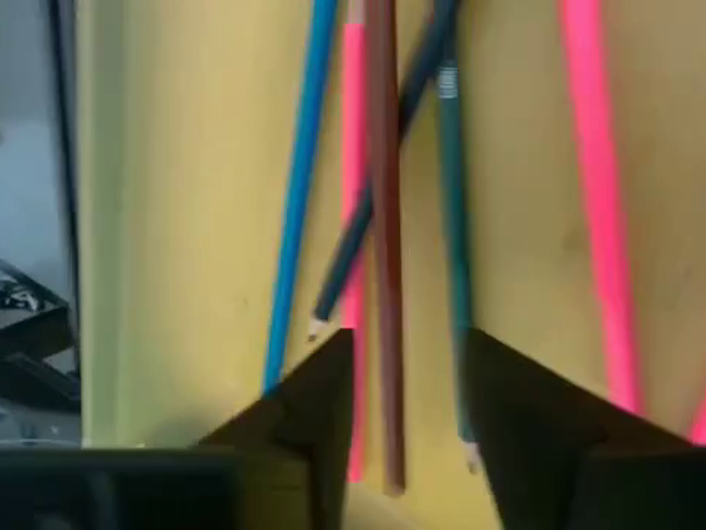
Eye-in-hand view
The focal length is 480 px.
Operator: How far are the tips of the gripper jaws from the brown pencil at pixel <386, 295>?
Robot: About 42 millimeters.
